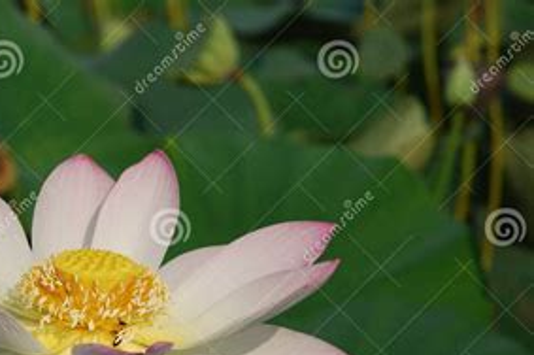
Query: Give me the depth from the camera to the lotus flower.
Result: 88.2 cm
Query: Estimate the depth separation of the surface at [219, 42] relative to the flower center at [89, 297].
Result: 61.4 cm
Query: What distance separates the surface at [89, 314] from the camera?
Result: 88.0 cm
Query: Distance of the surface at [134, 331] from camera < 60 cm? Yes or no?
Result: no
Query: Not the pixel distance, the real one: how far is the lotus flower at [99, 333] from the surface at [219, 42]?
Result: 64.2 cm
